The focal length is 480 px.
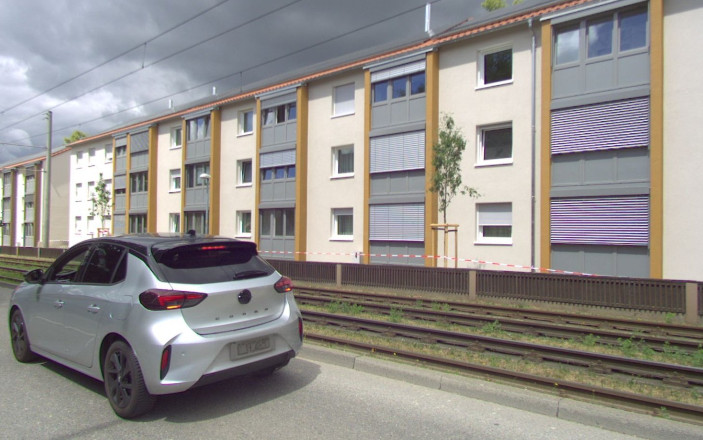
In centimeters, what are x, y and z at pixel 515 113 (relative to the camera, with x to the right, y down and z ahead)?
(542, -343, 1620)

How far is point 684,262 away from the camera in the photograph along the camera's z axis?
13366mm

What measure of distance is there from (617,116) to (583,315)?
333 inches

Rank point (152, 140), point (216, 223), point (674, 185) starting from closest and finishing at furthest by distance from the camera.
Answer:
point (674, 185)
point (216, 223)
point (152, 140)

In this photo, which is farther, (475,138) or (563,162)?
(475,138)

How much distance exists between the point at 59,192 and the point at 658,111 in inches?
1871

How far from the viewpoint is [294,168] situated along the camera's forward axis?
21.7 meters

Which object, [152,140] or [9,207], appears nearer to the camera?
[152,140]

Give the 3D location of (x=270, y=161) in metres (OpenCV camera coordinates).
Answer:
(-3.94, -2.73, 22.89)

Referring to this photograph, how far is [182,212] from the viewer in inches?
1084

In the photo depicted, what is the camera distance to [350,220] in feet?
69.7

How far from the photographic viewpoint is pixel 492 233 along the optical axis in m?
17.1

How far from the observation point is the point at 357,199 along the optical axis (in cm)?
2015

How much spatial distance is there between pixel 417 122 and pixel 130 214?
871 inches

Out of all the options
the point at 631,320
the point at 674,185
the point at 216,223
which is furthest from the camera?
the point at 216,223

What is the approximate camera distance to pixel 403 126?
18.4 meters

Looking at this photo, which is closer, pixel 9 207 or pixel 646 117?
pixel 646 117

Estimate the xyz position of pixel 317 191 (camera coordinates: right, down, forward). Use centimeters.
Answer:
(-158, -124, 2158)

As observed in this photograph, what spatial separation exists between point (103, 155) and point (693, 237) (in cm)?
3598

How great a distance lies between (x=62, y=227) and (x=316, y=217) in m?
34.7

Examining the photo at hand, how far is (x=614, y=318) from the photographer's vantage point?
30.4ft

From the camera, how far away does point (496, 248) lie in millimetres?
16463

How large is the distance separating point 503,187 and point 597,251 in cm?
352
